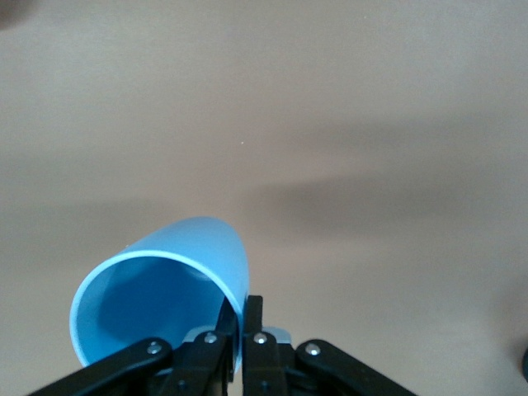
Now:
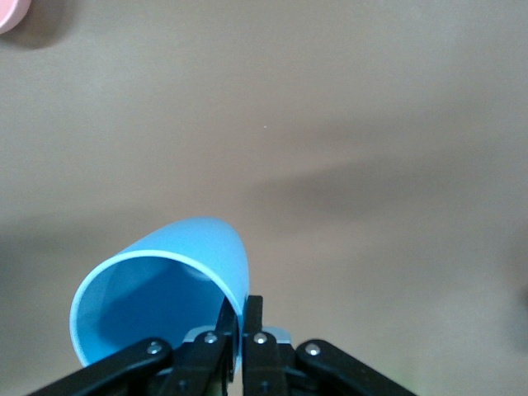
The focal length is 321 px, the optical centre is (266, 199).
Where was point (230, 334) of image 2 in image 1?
on the gripper
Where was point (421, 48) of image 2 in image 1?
[424, 73]
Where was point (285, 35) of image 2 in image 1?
[271, 43]
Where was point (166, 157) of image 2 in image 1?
[129, 166]
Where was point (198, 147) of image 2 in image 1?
[165, 158]
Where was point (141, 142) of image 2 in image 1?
[102, 146]
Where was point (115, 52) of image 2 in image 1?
[77, 44]
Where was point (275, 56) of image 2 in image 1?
[259, 66]
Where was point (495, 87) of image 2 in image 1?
[503, 124]
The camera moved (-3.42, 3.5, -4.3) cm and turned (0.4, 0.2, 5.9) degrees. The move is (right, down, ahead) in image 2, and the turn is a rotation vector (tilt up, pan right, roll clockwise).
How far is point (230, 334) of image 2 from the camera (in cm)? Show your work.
In image 1: it moves with the camera, so can't triangulate
Estimated depth ≈ 12.5 cm
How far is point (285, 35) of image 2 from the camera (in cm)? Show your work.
In image 1: (271, 43)
Lens distortion: small
Corrected for the turn = (271, 43) rotated by (-0.4, -0.2, -5.9) degrees = (254, 46)
Disparity in x = 254 - 285 = -31 px
Pixels from centre = 254 - 266 = -12 px
Depth = (focal length · move right - pixels from centre · move ahead) / disparity = (321 · (-3.42) - (-12) · (-4.3)) / (-31) = (-1097.82 - 51.6) / (-31) = -1149.42 / (-31) = 37.1 cm
